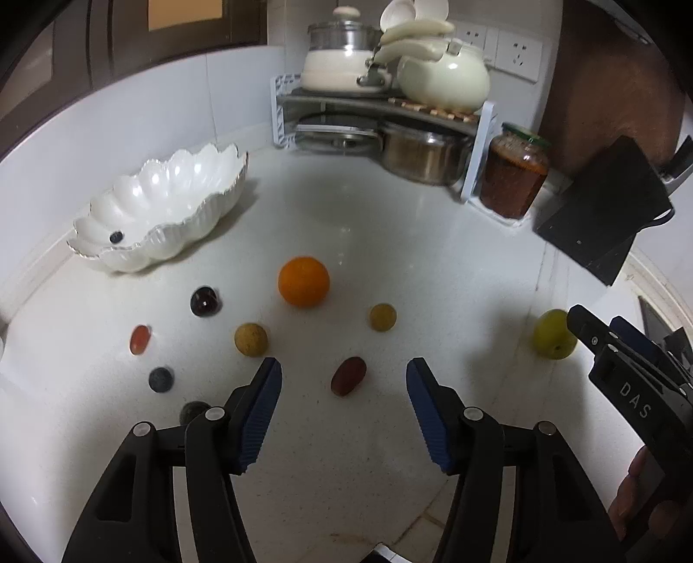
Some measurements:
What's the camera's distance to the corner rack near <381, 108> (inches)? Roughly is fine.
13 in
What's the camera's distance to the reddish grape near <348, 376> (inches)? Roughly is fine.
7 in
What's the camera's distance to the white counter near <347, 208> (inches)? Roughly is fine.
14 in
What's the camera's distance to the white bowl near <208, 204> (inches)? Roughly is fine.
9 in
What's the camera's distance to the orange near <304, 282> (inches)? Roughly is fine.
8 in
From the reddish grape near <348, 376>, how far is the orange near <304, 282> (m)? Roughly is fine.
0.08 m
